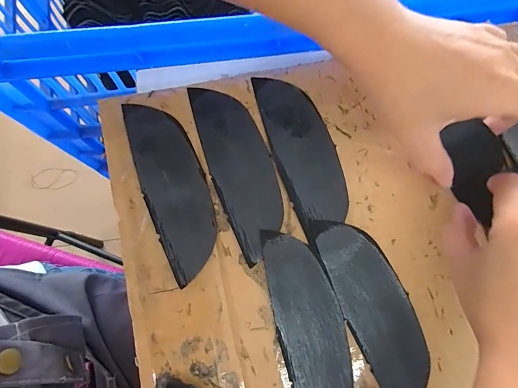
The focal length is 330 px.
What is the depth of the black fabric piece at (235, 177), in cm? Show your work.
Edge pixels: (190, 88), (256, 264)
True size ≈ 14.4 cm
Size in the image = √((256 - 190)² + (264 - 88)²) = 188 px
Depth = focal length × true size / size in the image = 330 × 14.4 / 188 = 25.3 cm
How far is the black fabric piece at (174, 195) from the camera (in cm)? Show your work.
Edge pixels: (125, 103), (186, 286)
True size ≈ 14.6 cm
Size in the image = √((186 - 125)² + (286 - 103)²) = 193 px
Depth = focal length × true size / size in the image = 330 × 14.6 / 193 = 25.0 cm
